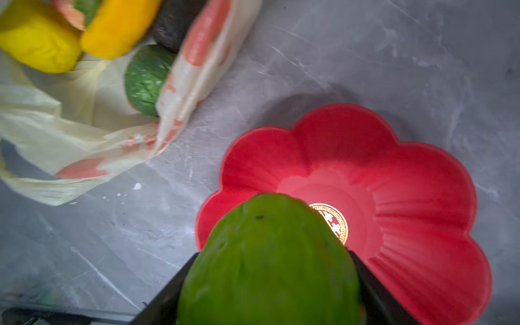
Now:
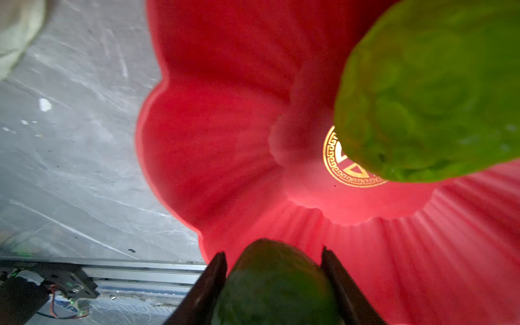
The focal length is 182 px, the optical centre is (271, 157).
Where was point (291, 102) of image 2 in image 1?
hidden
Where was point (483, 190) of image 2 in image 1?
[392, 263]
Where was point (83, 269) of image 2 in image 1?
[92, 323]
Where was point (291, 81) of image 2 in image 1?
[277, 189]
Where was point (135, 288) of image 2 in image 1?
out of view
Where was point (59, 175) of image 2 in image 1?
[121, 231]
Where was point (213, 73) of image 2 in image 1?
[239, 186]
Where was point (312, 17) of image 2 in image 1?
[286, 164]
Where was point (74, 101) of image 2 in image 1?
[155, 186]
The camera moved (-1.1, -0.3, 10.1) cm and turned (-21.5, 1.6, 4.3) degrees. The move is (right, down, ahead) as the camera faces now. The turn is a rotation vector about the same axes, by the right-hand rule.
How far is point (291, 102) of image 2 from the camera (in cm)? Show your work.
In image 1: hidden, so can't triangulate
Depth by eye ≈ 11.7 cm
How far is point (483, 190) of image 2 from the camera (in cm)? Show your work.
In image 1: (392, 263)
Lens distortion: small, but non-square pixels can throw off triangulation
Depth by eye ≈ 11.8 cm
